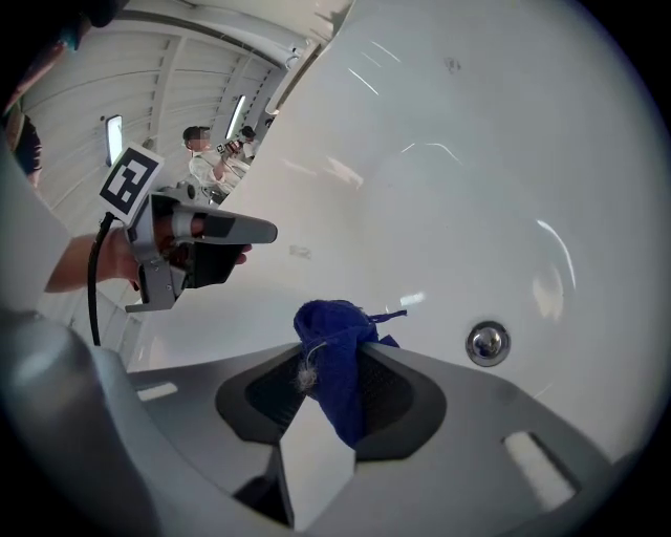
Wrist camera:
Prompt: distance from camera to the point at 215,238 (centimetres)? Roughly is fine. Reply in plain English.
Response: Its depth is about 13 centimeters.

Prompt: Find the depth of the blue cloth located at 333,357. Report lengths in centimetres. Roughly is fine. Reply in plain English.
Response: 9 centimeters or so.

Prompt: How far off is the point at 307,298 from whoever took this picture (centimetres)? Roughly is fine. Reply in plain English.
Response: Close to 33 centimeters.

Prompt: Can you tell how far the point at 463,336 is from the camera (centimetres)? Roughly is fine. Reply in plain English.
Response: Estimated at 20 centimeters.

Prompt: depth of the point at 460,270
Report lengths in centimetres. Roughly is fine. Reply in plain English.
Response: 24 centimeters.

